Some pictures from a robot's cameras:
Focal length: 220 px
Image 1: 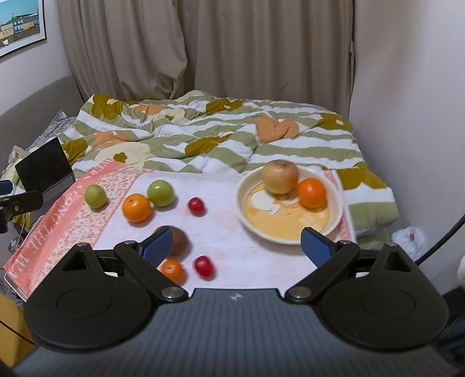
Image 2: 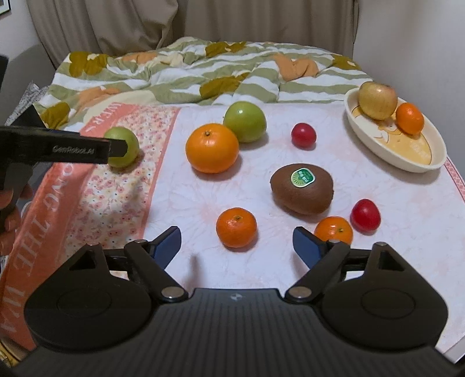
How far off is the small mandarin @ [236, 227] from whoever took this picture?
7.0 inches

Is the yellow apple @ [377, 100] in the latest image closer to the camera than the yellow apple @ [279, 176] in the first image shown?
Yes

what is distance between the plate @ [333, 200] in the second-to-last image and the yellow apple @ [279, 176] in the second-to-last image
4.6 inches

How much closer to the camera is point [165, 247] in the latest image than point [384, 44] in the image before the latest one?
23.2 inches

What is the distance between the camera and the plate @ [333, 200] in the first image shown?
15.2 inches

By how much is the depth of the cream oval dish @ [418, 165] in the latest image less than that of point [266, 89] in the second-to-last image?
47.3 inches

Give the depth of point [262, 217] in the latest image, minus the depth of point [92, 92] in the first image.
-46.9 inches

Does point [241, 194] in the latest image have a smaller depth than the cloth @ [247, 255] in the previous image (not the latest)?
Yes

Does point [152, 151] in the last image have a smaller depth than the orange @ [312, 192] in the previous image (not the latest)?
Yes

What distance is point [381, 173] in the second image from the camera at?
9.5 inches

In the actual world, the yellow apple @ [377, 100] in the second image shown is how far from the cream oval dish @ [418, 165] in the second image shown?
5.0 inches

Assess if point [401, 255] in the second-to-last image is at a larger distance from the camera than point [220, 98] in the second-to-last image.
No

